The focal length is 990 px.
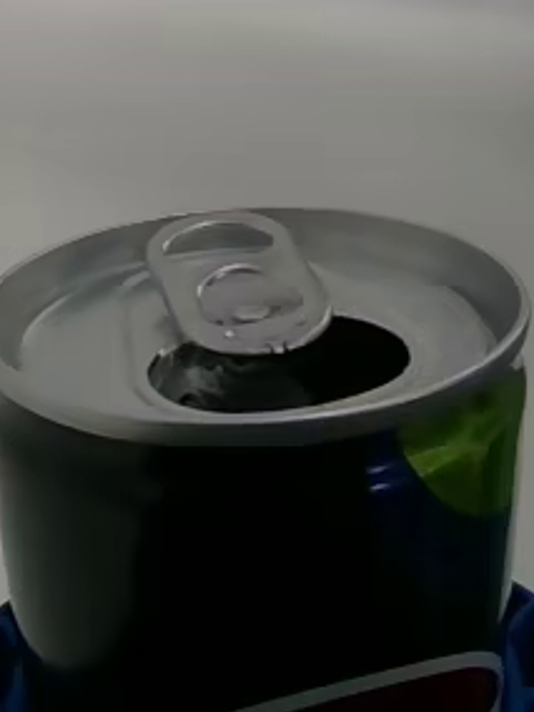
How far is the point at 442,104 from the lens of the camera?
425mm

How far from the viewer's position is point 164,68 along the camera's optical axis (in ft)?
1.45

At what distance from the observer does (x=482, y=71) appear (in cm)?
46.2

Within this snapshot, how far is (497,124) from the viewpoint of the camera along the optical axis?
0.41 meters

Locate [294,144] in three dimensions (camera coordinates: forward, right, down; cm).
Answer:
(38.1, 1.1, -8.3)

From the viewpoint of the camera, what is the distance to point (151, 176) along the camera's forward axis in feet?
1.15

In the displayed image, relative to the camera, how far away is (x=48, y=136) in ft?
1.23

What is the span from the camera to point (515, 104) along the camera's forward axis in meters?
0.43

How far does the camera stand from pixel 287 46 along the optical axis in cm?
47.7

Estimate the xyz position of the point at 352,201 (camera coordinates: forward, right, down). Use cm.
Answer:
(34.4, 3.0, -5.5)

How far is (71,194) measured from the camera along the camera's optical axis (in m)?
0.34

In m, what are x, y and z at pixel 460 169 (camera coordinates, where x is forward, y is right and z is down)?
(0.370, 0.074, -0.072)
